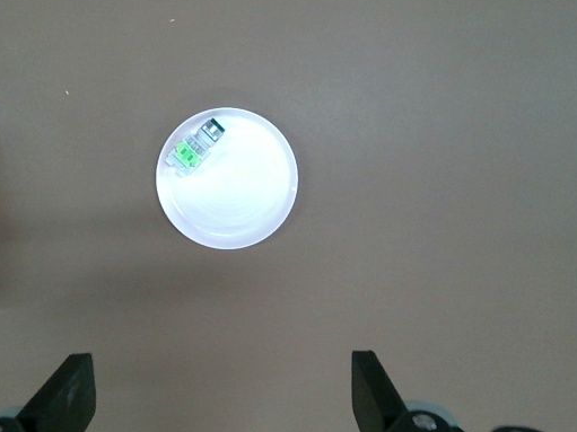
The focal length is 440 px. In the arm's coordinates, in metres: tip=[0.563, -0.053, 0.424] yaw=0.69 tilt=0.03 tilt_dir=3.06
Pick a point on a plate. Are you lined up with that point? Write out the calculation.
Plate: at (230, 204)
Spot straight below the gripper: (247, 215)
Offset right in the picture ≈ -0.023 m
Offset up in the picture ≈ 0.015 m
Picture right, in the arm's axes = (cos(yaw), sin(yaw)) = (cos(0.69), sin(0.69)) = (0.771, 0.637)
Picture up, in the arm's axes = (-sin(yaw), cos(yaw)) = (-0.637, 0.771)
Move = offset right × picture right + offset up × picture up = -0.023 × (0.771, 0.637) + 0.015 × (-0.637, 0.771) = (-0.027, -0.003) m
Goal = tip + move = (0.563, -0.053) + (-0.027, -0.003) = (0.536, -0.056) m
Distance to move = √((-0.027)² + (-0.003)²) = 0.027 m
Lined up (within 0.02 m)? 0.027 ≥ 0.02, so no
